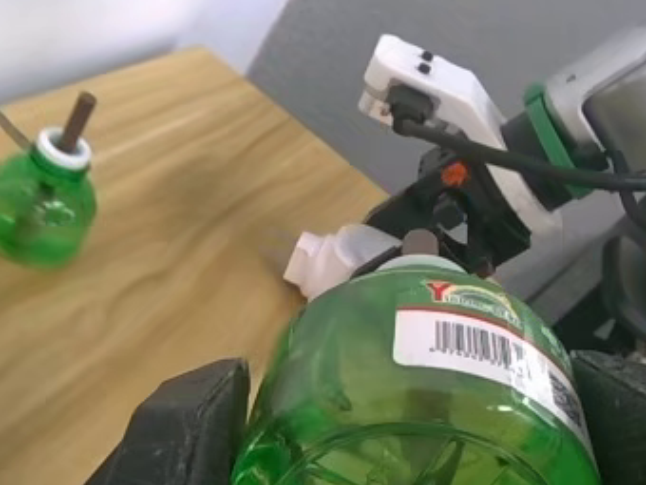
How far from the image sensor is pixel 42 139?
1.038ft

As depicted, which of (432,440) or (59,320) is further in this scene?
(59,320)

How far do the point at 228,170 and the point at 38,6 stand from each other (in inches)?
5.42

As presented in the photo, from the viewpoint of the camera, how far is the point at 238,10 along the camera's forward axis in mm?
682

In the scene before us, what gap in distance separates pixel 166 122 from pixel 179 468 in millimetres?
431

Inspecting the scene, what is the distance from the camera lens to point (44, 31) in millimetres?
431

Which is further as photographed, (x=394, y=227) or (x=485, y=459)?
(x=394, y=227)

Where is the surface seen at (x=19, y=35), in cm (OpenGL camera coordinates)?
(-16.0, 10.9, -41.2)

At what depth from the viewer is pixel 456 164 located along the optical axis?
0.35 metres

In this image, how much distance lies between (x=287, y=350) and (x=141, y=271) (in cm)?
28.0

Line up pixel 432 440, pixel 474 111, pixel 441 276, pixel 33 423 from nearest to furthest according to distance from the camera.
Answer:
pixel 432 440, pixel 441 276, pixel 33 423, pixel 474 111

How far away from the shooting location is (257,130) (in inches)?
21.26

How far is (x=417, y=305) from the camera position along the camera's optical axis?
0.297ft

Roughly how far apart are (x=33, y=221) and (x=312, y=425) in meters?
0.27

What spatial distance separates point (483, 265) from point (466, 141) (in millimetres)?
63

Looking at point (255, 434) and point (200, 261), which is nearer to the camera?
point (255, 434)

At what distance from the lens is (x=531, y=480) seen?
78 millimetres

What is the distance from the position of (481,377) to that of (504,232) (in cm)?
29.0

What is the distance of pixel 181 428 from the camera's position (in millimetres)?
77

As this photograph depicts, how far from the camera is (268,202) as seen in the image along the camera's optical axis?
0.47 meters

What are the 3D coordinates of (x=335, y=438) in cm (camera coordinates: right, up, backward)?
(0.1, -2.1, -8.0)

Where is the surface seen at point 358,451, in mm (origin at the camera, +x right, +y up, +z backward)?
(4, -23, -80)

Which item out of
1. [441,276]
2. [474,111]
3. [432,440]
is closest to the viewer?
[432,440]
